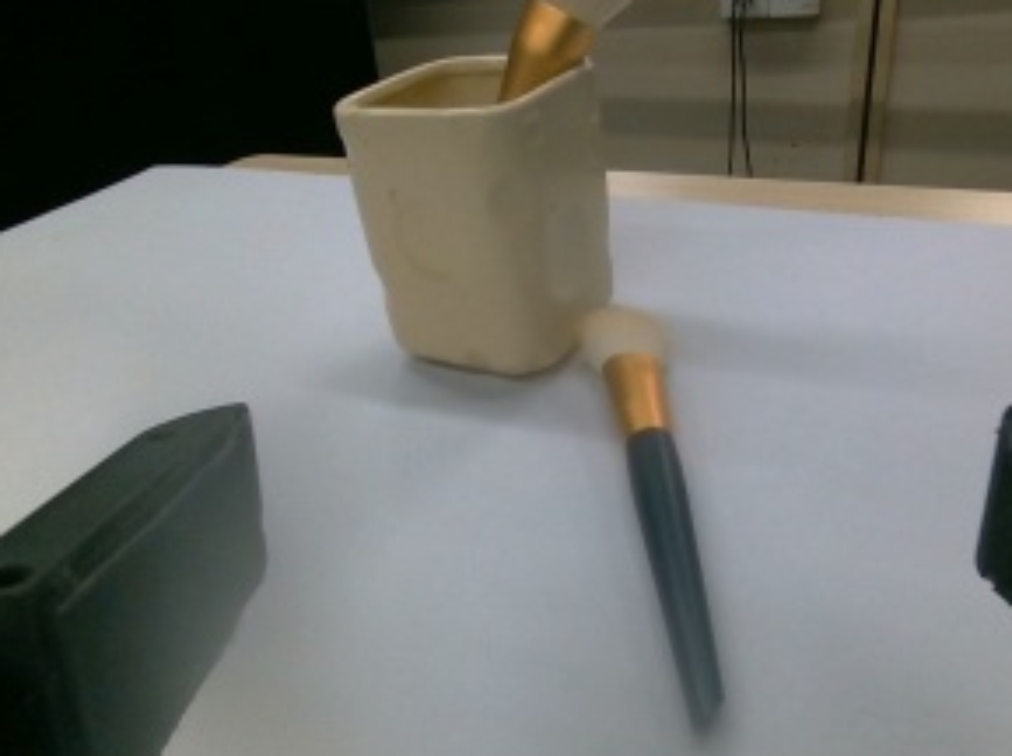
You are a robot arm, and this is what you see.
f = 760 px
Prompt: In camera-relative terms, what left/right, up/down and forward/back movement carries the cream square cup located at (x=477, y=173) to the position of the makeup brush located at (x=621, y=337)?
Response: 2.0 inches to the right, then 2.1 inches down, then 1.4 inches forward.

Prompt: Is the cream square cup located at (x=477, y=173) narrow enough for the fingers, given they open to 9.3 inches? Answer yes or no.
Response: Yes.

